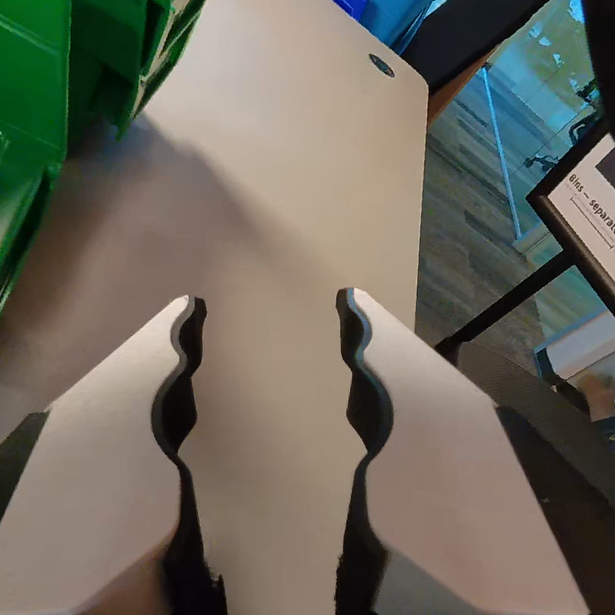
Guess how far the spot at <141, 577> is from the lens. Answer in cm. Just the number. 6.3
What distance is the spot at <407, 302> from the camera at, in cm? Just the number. 32.6
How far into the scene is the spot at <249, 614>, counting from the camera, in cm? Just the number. 15.3
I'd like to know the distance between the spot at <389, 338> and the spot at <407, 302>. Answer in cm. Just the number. 21.6
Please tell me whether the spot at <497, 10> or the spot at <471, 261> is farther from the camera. spot at <471, 261>
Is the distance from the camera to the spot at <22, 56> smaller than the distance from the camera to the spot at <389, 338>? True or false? False
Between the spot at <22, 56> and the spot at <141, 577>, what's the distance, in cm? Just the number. 12.9
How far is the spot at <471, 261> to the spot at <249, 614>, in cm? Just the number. 278.1
